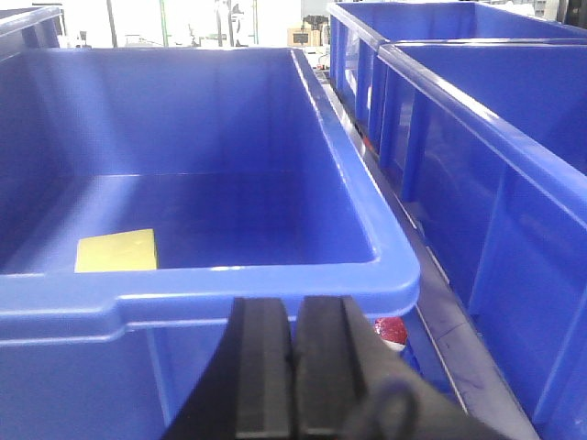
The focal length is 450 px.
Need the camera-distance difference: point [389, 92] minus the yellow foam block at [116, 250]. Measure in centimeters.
It's 19.4 cm farther away.
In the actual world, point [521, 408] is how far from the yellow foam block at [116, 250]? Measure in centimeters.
They're about 32.4 cm apart.
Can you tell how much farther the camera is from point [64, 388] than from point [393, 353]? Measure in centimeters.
11.0 cm.
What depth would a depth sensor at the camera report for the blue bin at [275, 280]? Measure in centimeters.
That's 17.6 cm.
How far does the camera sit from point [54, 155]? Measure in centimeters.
Point [54, 155] sits about 58.3 cm away.
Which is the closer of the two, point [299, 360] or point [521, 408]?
The closer one is point [299, 360].
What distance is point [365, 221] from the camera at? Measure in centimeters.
About 22.2 cm from the camera.
